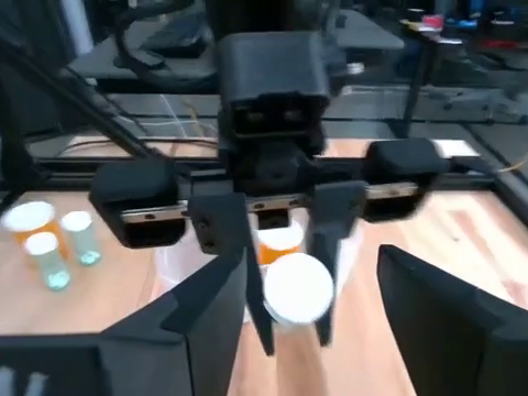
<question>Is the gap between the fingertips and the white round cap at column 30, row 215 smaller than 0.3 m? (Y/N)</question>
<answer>N</answer>
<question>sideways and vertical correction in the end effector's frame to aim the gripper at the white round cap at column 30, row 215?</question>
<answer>left by 0.281 m, down by 0.093 m</answer>
